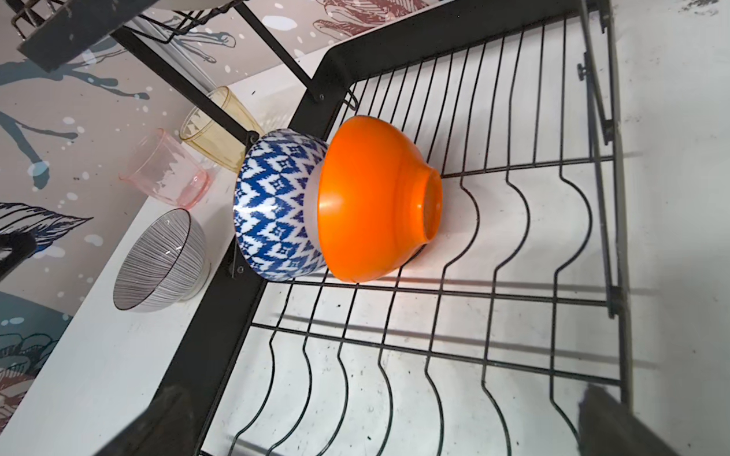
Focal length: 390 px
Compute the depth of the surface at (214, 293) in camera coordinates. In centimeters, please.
approx. 32.6 centimeters
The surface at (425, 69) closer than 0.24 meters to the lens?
no
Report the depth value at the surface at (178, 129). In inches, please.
approx. 31.8 inches
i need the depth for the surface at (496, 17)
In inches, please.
approx. 13.1 inches
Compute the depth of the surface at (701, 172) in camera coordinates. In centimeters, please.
approx. 22.2 centimeters
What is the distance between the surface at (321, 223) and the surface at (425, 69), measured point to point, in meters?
approx. 0.235 meters
